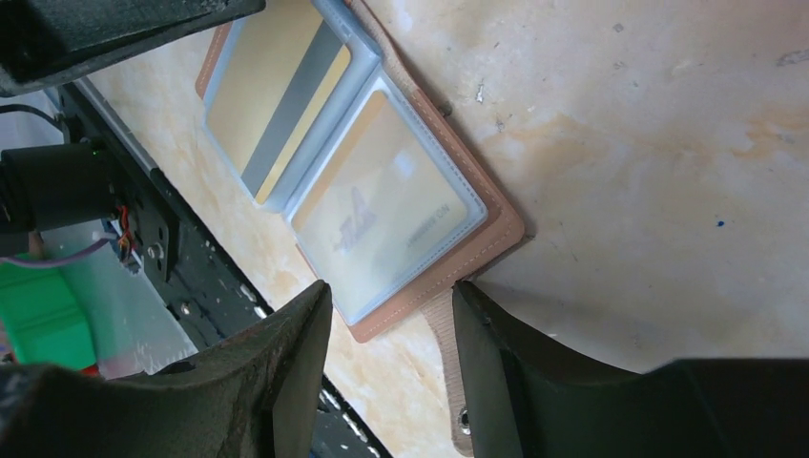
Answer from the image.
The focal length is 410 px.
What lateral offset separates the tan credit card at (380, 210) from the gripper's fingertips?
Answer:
Left: 5 mm.
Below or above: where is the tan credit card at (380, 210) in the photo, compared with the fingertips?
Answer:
Above.
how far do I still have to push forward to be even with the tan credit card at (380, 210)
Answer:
27 mm.
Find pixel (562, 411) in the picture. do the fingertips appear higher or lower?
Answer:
Higher.
